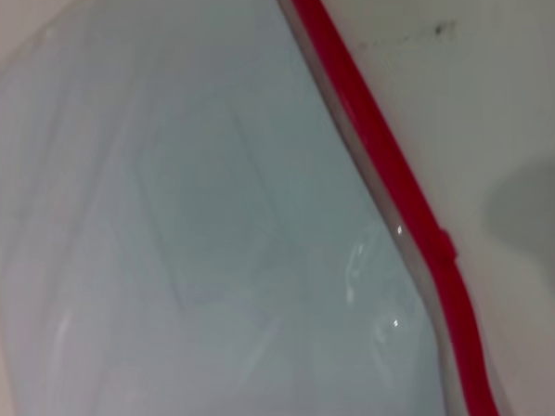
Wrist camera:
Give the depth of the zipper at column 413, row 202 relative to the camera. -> ~218mm
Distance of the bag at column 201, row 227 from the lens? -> ~277mm
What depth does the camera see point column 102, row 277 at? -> ~301mm
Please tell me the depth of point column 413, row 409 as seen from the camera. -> ~208mm
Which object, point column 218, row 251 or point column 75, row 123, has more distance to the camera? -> point column 75, row 123
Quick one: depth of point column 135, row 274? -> ~291mm
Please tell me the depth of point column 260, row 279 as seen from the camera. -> ~255mm
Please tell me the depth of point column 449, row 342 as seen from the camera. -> ~206mm
